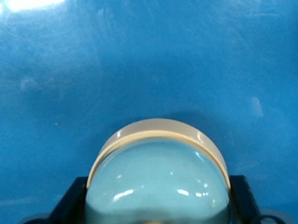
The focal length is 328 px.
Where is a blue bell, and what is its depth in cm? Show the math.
Pixel: (159, 191)
Endpoints: (86, 194), (230, 194)
Size in the image = 230 − 86 = 144 px
Real size ≈ 5.5 cm
Depth = focal length × real size / size in the image = 328 × 5.5 / 144 = 12.5 cm
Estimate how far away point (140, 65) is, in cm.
16.2
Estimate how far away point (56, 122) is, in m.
0.169
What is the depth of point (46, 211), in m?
0.176
